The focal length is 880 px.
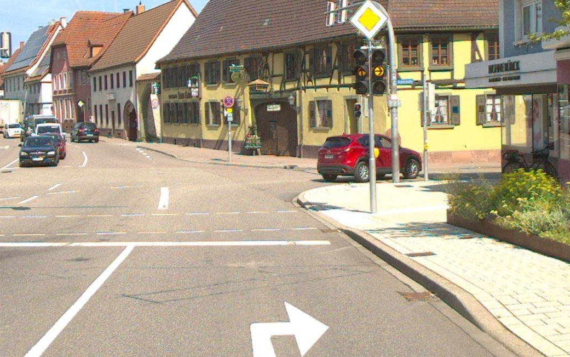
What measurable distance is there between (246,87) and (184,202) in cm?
3131

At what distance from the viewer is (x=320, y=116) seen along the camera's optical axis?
49260 millimetres

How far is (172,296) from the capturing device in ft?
29.5

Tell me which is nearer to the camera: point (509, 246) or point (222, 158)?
point (509, 246)

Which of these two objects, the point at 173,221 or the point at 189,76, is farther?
the point at 189,76

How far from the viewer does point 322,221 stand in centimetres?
1777

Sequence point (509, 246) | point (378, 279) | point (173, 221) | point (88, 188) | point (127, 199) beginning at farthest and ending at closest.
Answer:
1. point (88, 188)
2. point (127, 199)
3. point (173, 221)
4. point (509, 246)
5. point (378, 279)

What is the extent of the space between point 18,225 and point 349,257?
801cm

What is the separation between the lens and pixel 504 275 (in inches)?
366

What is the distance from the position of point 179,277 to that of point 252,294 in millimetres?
1587

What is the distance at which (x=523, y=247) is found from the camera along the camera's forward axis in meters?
11.3

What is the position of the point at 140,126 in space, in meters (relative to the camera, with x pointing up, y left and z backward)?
(4.05, 11.95, -72.45)

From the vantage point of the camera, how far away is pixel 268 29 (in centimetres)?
5389

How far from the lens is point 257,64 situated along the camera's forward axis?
53948 mm

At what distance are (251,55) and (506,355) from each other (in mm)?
48123

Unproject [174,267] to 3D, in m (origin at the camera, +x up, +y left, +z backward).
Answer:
(-1.08, 1.39, -11.20)

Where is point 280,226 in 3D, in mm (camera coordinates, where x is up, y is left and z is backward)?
(-859, 84, -16843)

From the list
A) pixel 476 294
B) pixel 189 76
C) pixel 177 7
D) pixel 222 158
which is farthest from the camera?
pixel 177 7

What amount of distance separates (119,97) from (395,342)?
72931 millimetres

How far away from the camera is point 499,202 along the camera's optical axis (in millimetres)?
13314

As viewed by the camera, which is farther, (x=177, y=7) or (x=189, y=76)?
(x=177, y=7)

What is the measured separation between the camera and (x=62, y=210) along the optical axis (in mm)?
21070

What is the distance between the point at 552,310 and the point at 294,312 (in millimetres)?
2251
